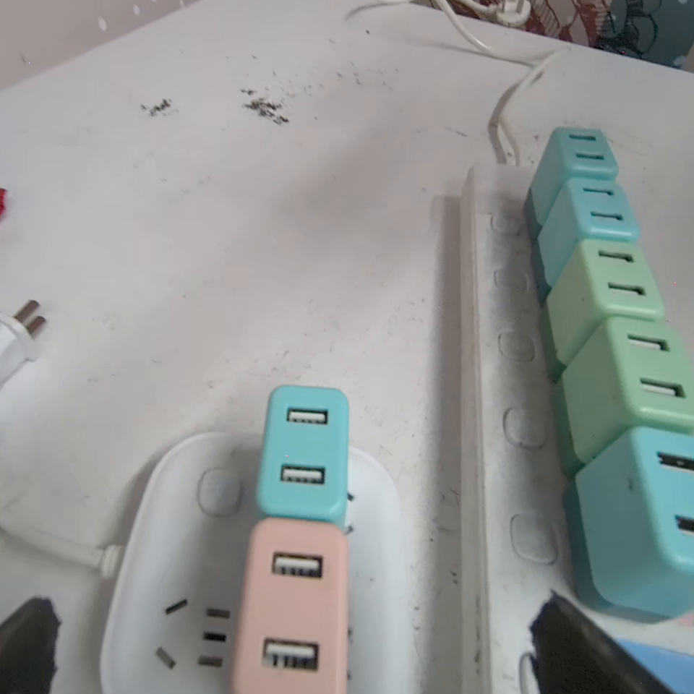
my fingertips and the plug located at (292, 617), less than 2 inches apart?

Yep.

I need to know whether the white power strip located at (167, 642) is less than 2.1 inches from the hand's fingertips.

Nope.

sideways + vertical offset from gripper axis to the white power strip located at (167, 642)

1.5 inches left, 2.5 inches down.

